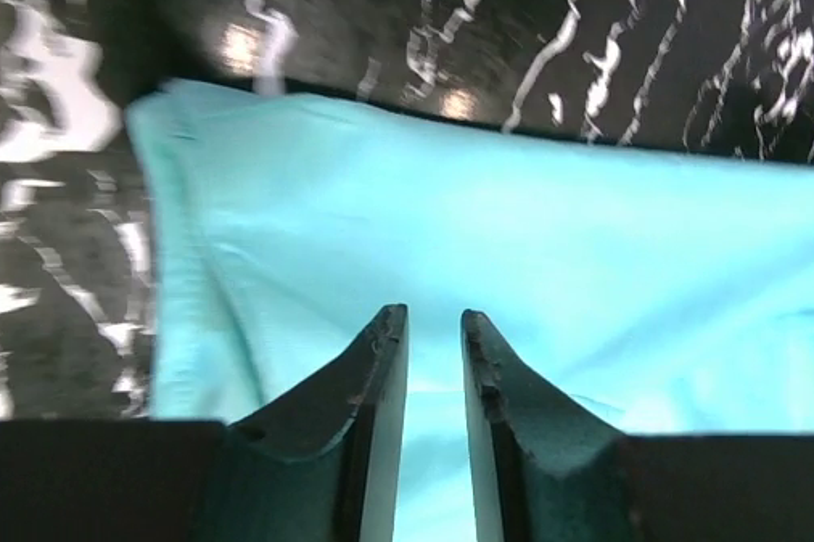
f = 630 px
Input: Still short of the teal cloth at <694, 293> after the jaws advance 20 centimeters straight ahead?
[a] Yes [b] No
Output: [b] No
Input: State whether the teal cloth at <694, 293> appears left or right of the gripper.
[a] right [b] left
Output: [a] right
